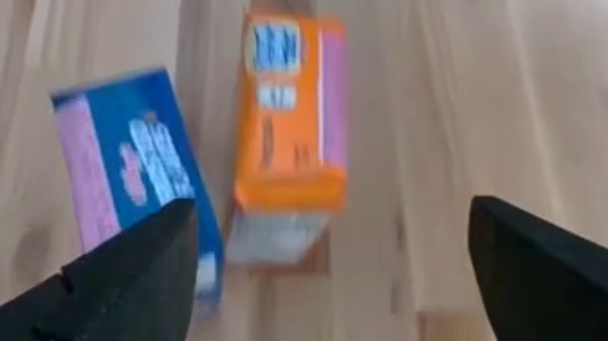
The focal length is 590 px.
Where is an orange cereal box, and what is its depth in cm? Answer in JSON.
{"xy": [293, 91], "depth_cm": 20.9}
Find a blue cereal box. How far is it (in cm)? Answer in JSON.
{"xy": [132, 165], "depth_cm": 19.2}
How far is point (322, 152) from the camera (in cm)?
20.1
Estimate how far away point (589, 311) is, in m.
0.070
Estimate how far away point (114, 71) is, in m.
0.346
